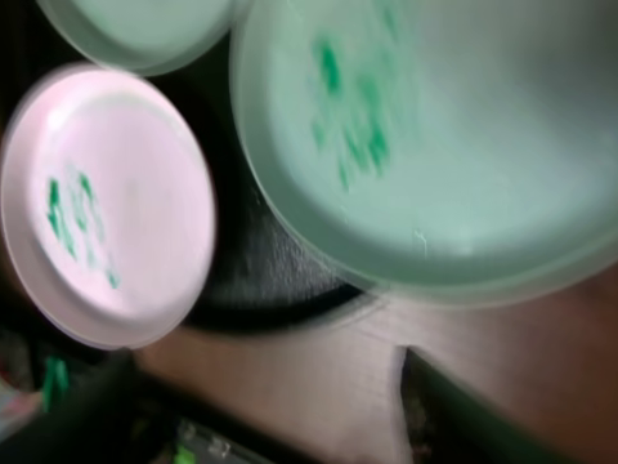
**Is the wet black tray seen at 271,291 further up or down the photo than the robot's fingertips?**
up

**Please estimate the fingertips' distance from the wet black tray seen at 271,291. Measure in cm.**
16.4

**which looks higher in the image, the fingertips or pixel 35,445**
the fingertips

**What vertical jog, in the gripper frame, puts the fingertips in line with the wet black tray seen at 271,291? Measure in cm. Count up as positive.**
-7.1

